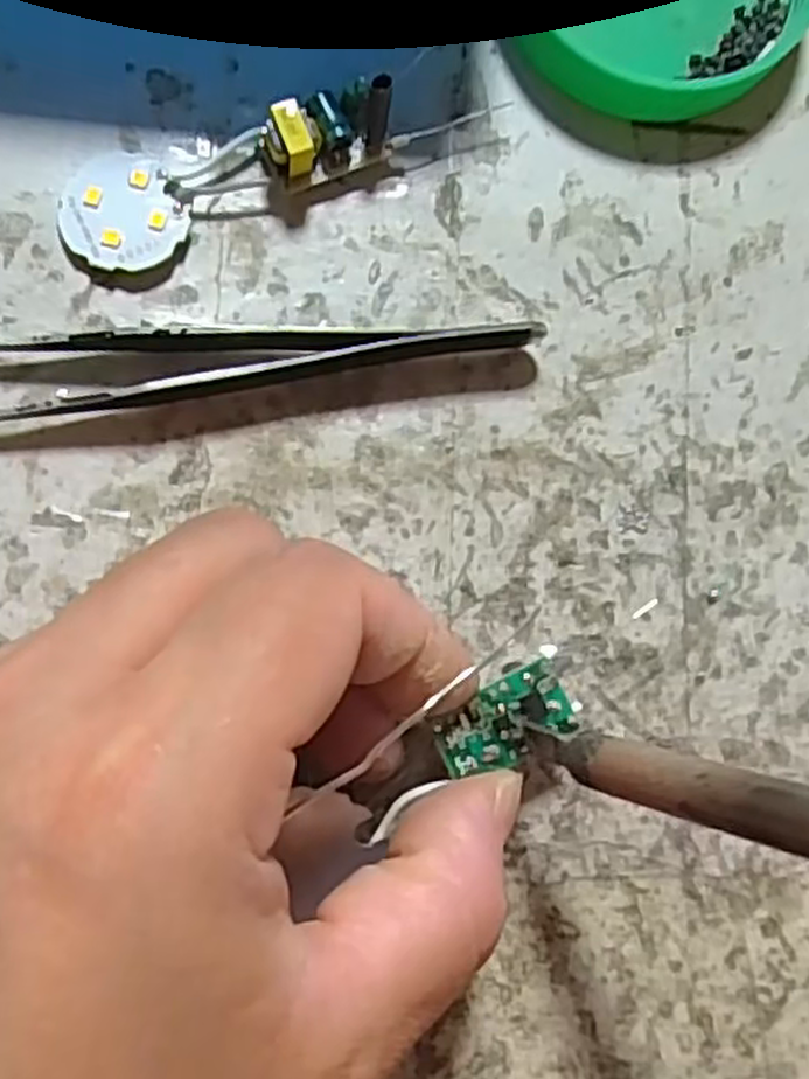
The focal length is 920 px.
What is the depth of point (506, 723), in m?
0.150
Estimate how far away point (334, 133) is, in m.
0.164
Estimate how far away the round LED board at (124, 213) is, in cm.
16.9
